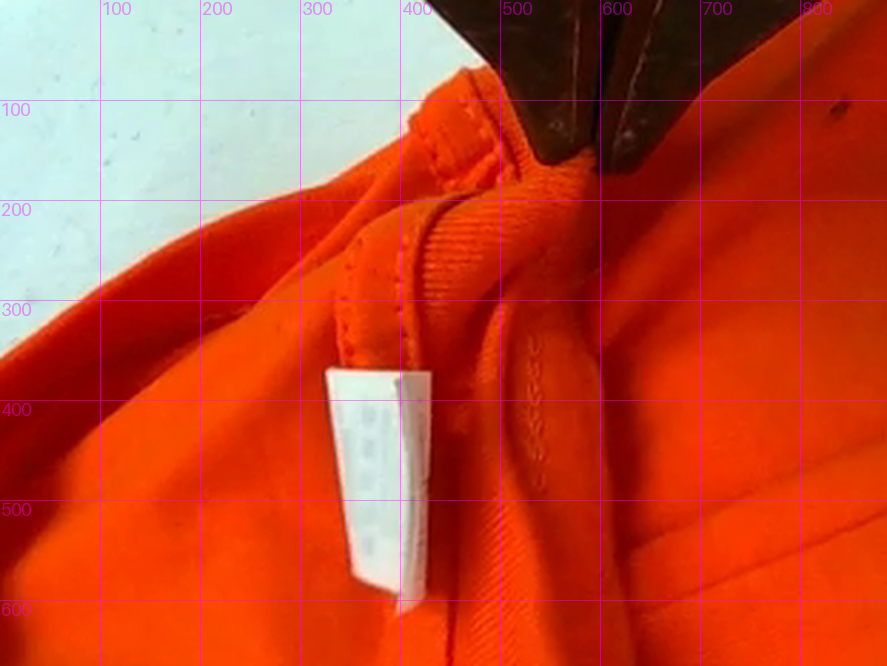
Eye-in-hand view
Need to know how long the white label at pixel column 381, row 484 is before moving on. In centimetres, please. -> 2.5cm
